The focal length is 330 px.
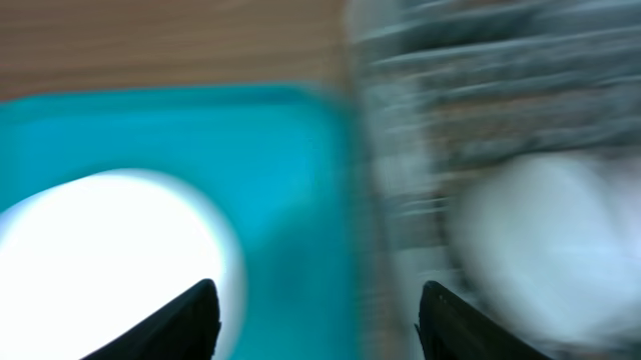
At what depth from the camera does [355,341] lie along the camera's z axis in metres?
0.259

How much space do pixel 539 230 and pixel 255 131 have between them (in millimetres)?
213

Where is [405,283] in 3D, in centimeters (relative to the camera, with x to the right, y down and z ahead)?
(7.1, 8.5, 26.3)

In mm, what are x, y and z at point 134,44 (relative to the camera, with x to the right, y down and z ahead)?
(-164, -121, 290)

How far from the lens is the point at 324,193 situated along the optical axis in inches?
10.82

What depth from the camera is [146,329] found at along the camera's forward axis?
0.064m

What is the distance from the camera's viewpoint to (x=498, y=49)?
10.96 inches

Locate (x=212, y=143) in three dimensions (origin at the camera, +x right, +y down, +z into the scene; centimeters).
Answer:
(-8.9, -3.0, 27.6)

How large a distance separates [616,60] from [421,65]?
0.165m

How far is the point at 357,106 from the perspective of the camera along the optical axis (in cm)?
28.4

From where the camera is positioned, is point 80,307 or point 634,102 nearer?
point 80,307

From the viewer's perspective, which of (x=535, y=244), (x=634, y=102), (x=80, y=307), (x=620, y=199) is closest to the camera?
(x=535, y=244)

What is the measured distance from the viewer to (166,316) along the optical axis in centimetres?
6.9

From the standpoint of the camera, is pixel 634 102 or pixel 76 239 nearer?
pixel 76 239

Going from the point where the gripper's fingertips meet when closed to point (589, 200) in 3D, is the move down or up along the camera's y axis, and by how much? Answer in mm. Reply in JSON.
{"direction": "up", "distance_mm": 23}

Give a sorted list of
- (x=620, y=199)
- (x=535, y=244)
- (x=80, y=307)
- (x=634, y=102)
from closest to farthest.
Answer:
(x=535, y=244) → (x=620, y=199) → (x=80, y=307) → (x=634, y=102)

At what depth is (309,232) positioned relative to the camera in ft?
0.887

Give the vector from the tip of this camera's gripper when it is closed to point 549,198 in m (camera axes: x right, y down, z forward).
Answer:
(0.122, -0.024, 0.075)

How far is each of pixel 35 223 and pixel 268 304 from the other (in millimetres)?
199

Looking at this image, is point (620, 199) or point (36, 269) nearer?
point (620, 199)

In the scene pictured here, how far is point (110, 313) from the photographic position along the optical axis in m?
0.249

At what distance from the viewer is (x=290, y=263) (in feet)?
0.874

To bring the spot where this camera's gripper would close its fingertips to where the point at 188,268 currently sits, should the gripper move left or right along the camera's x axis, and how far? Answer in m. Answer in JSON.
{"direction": "left", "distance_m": 0.102}

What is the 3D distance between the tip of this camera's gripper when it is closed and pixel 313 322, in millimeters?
185

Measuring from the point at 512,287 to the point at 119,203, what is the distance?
28.5 centimetres

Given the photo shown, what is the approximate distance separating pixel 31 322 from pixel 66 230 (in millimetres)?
71

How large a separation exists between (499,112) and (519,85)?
0.101 feet
